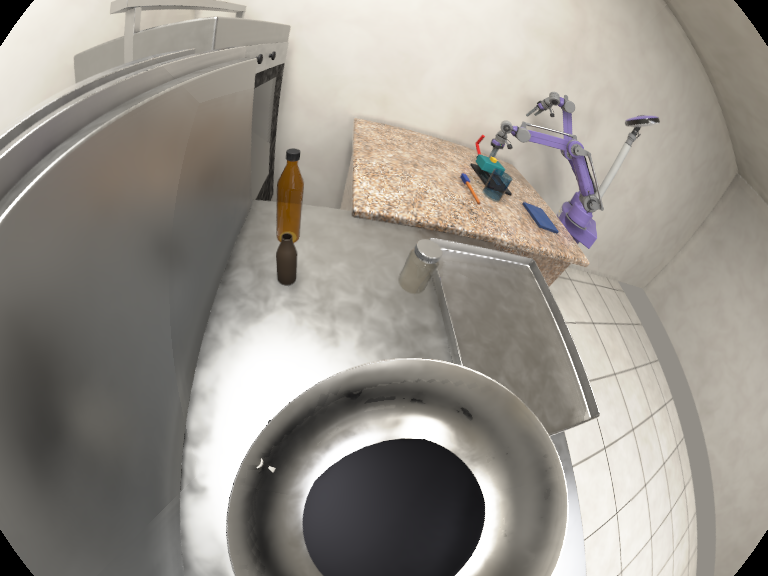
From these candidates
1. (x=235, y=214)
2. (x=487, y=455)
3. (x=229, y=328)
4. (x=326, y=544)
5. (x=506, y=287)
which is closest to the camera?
(x=326, y=544)

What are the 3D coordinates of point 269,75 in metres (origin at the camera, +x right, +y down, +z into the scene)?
(-0.502, -0.931, 0.869)

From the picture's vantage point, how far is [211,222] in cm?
46.1

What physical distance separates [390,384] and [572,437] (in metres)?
1.871

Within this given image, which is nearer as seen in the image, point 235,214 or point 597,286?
point 235,214

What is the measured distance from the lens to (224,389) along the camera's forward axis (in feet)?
1.416

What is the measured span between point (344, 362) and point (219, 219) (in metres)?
0.408

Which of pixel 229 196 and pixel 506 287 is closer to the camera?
pixel 229 196

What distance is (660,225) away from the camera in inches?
89.53

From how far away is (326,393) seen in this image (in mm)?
356

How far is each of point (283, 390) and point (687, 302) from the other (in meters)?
5.685

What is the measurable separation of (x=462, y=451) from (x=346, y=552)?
28.4cm

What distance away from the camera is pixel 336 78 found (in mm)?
1251

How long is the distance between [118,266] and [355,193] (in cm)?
77.5

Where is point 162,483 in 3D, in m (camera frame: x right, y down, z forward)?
(-0.327, 0.288, 0.233)

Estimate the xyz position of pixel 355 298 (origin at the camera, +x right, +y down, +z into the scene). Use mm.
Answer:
(-68, 25, 653)

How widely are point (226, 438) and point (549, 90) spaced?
91.70 inches

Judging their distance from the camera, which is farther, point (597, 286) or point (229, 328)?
point (597, 286)

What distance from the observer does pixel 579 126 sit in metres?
1.466

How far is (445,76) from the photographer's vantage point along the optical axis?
1273mm

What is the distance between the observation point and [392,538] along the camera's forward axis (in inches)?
12.48

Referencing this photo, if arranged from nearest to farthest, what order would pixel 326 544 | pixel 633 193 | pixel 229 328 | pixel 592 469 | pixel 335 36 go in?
pixel 326 544, pixel 229 328, pixel 335 36, pixel 592 469, pixel 633 193

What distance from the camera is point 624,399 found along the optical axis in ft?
5.678
